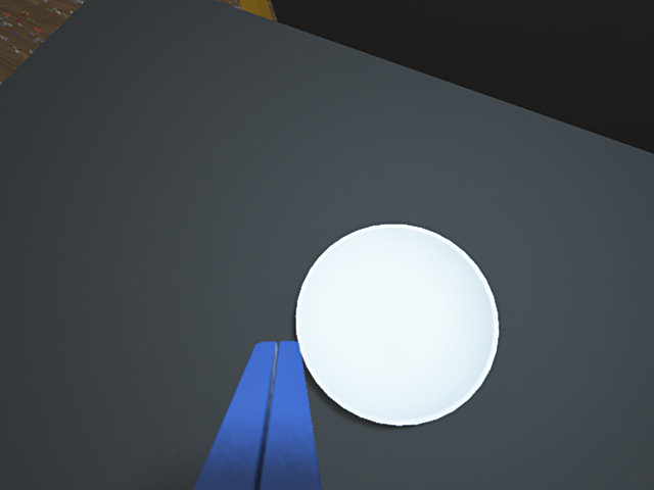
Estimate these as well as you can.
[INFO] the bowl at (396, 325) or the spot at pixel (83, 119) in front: the bowl at (396, 325)
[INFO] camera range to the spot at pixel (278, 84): 15.6 in
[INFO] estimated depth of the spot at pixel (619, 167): 12.1 in
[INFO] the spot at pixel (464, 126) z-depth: 13.5 in
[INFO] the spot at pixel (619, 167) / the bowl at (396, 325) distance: 9.2 in
